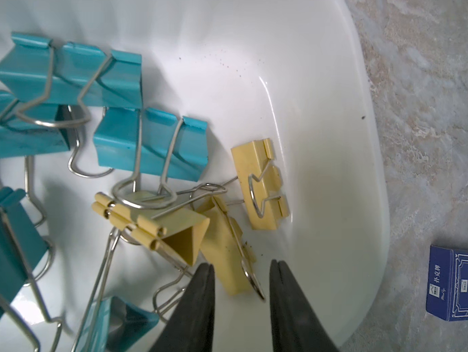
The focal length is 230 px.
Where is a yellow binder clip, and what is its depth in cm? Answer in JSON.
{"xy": [259, 176], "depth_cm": 13.6}
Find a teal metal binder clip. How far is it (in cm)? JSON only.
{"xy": [115, 136], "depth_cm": 10.8}
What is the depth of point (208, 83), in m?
0.146
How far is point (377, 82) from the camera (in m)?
0.209
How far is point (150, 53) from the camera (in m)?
0.128
